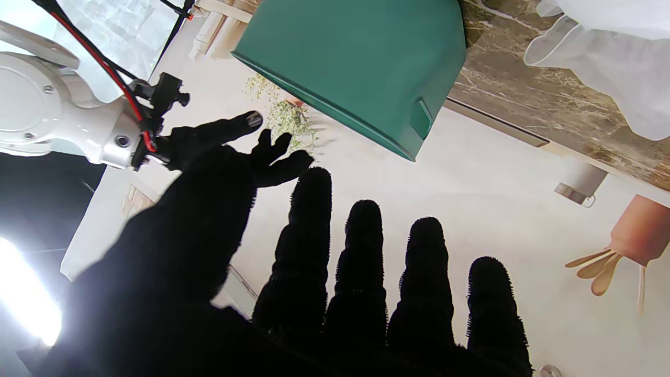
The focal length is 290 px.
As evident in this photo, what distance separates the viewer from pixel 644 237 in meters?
0.46

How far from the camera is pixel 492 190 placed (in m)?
0.56

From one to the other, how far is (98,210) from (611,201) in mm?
1499

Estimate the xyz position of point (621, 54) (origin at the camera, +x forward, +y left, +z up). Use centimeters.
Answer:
(21.9, -22.1, 10.9)

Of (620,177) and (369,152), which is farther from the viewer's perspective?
(369,152)

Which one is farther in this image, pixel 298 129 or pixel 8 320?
pixel 8 320

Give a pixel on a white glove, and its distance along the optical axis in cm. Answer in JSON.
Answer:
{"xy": [607, 58], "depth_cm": 23.1}

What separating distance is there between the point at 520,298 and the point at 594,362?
138mm

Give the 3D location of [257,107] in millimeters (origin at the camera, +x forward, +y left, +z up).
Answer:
(833, 237, 250)

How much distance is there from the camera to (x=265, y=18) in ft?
1.05

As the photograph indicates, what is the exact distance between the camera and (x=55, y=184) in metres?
2.50

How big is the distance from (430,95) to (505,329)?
0.25 metres

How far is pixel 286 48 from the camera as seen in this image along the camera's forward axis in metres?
0.30

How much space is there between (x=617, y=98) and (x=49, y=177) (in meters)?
3.58

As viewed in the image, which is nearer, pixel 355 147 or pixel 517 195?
pixel 517 195

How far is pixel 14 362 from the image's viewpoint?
5.866 ft

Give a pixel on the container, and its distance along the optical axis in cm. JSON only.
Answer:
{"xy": [366, 63], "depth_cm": 26.0}

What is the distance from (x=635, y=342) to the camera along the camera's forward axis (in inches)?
17.45

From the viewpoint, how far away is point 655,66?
20.8cm
